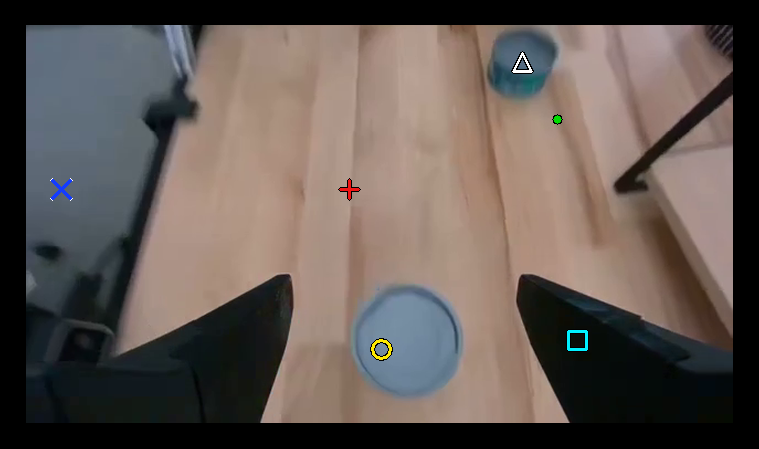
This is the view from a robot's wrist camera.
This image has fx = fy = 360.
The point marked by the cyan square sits 81mm from the camera.
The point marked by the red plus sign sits 343mm from the camera.
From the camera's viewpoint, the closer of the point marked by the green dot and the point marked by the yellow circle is the point marked by the yellow circle.
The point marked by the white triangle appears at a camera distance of 353mm.
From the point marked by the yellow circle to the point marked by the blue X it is 377mm.
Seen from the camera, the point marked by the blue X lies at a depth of 364mm.
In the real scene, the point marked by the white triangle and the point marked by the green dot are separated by 67mm, point to point.
